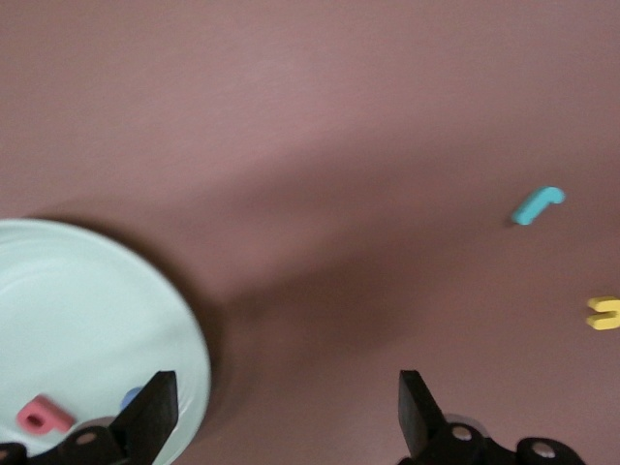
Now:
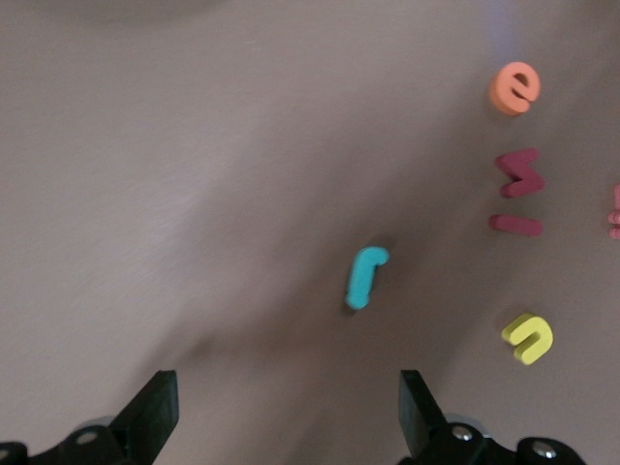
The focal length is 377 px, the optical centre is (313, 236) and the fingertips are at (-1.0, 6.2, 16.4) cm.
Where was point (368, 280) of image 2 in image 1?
[539, 209]
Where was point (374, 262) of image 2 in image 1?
[550, 199]
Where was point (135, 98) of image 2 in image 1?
out of view
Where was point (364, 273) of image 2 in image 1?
[539, 203]
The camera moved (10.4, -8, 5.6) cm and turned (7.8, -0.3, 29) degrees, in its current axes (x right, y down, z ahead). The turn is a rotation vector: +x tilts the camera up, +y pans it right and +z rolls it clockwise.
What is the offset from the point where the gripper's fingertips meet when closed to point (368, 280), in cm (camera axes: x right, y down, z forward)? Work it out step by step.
In image 1: (539, 209)
Lens distortion: small
With the camera's turn undone = (539, 209) rotated by (-7.8, 0.3, -29) degrees = (509, 153)
Parallax in x = 509 - 368 = 141 px
Pixels from centre = 509 - 313 = 196 px
Depth = (focal length × move right - pixels from centre × move ahead) / parallax = (377 × 10.4 - 196 × 5.6) / 141 = (3920.8 - 1097.6) / 141 = 2823.2 / 141 = 20.0 cm
Right of the camera = (x - centre x) × depth / focal length = (368 - 313) × 20.0 / 377 = 2.9 cm
Down from the camera = (y - centre y) × depth / focal length = (280 - 236) × 20.0 / 377 = 2.3 cm
Offset = (right, down, depth) - fingertips = (2.9, 2.3, 20.0) - (-1.0, 6.2, 16.4) = (3.9, -3.9, 3.6) cm
Is that point where the fingertips would close? no
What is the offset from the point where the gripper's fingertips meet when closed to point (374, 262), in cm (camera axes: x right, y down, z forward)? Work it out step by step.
In image 1: (550, 199)
Lens distortion: small
With the camera's turn undone = (550, 199) rotated by (-7.8, 0.3, -29) degrees = (513, 140)
Parallax in x = 513 - 374 = 139 px
Pixels from centre = 513 - 313 = 200 px
Depth = (focal length × move right - pixels from centre × move ahead) / parallax = (377 × 10.4 - 200 × 5.6) / 139 = (3920.8 - 1120) / 139 = 2800.8 / 139 = 20.1 cm
Right of the camera = (x - centre x) × depth / focal length = (374 - 313) × 20.1 / 377 = 3.3 cm
Down from the camera = (y - centre y) × depth / focal length = (262 - 236) × 20.1 / 377 = 1.4 cm
Offset = (right, down, depth) - fingertips = (3.3, 1.4, 20.1) - (-1.0, 6.2, 16.4) = (4.3, -4.8, 3.7) cm
Is that point where the fingertips would close? no
